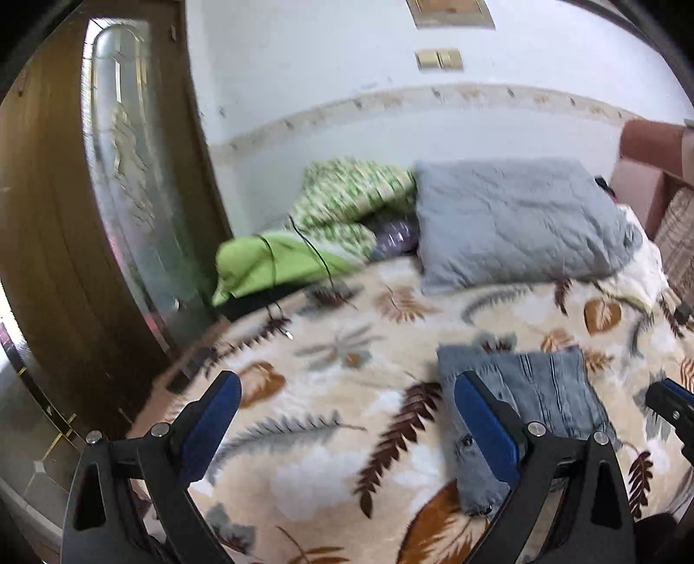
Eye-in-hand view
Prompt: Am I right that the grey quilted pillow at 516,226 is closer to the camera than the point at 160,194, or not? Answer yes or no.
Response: yes

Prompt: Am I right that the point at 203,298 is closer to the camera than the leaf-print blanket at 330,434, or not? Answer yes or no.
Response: no

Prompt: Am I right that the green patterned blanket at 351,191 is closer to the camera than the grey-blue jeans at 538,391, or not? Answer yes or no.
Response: no

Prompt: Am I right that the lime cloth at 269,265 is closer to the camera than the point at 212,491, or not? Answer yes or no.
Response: no

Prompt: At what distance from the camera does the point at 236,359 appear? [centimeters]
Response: 49.8 cm

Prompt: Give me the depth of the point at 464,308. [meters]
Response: 0.528 m

